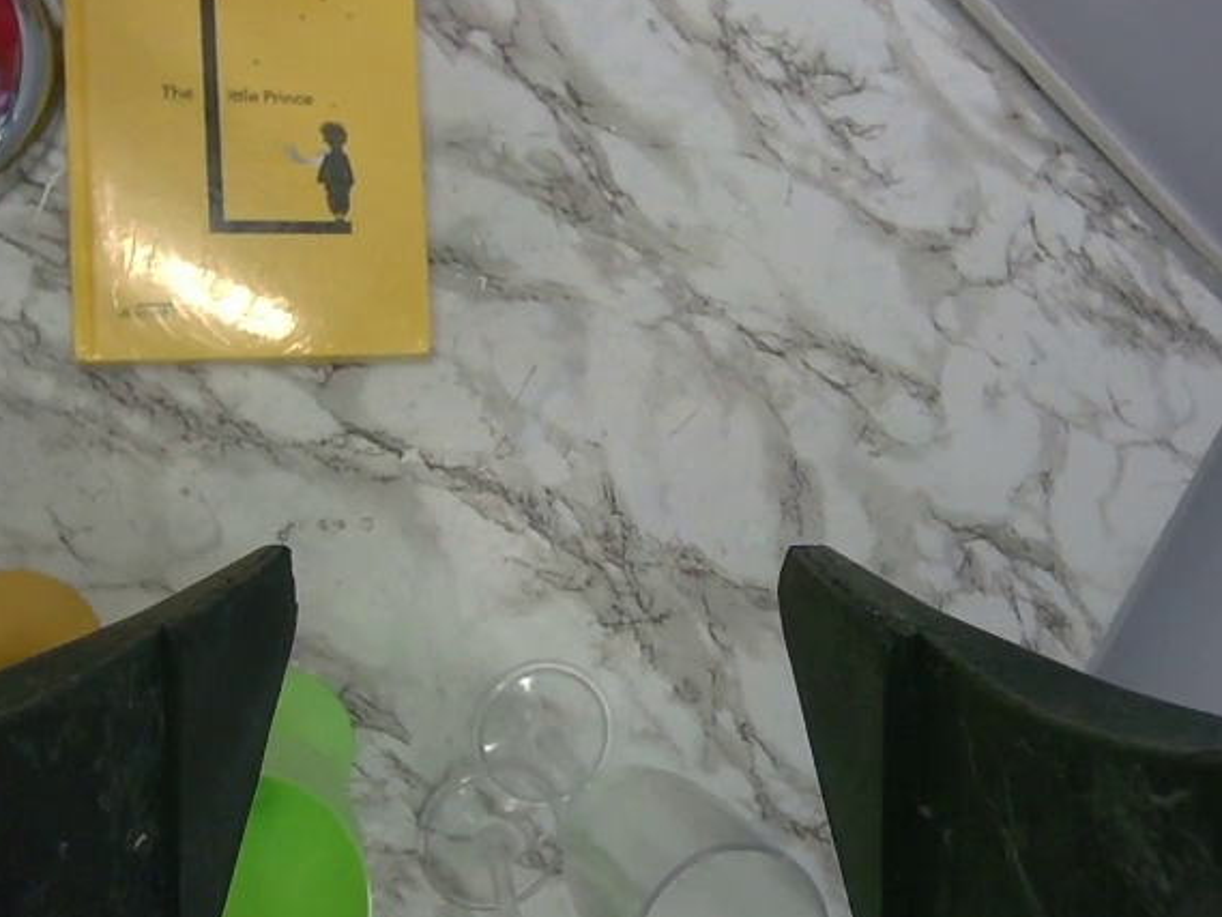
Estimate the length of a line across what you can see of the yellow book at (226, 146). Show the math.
Real size: about 14.7 cm
Edge pixels: (71, 151), (419, 140)
Apparent size = sqrt((419 - 71)^2 + (151 - 140)^2) = 348 px
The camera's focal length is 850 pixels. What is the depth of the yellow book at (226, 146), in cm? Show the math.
Depth = focal length * real size / apparent size = 850 * 14.7 / 348 = 35.9 cm
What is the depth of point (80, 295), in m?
0.35
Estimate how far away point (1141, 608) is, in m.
0.51
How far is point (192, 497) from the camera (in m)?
0.37
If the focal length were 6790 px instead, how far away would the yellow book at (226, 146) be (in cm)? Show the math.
Depth = focal length * real size / apparent size = 6790 * 14.7 / 348 = 286.8 cm
